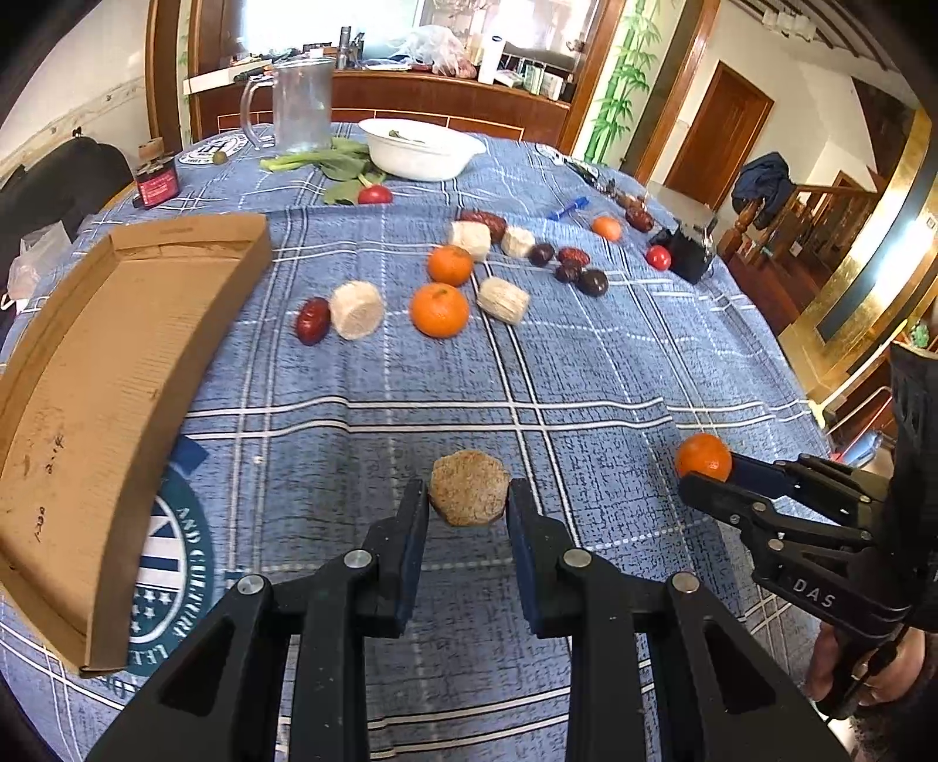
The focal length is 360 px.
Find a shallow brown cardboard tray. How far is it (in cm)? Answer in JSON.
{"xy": [174, 313], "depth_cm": 19.2}
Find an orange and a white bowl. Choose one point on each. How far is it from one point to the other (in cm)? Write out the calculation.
Orange: pixel (438, 308), depth ≈ 20.8 cm
White bowl: pixel (444, 152), depth ≈ 31.5 cm
Offset across the image ≈ 20.3 cm
Depth offset = 31.5 - 20.8 = 10.7 cm
Straight-line distance = √(offset across the image² + depth offset²) = √(20.3² + 10.7²) = 22.9 cm
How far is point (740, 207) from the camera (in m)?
2.144
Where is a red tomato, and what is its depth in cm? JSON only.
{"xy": [659, 258], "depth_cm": 33.9}
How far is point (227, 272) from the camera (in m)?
0.224
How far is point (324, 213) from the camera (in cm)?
27.5
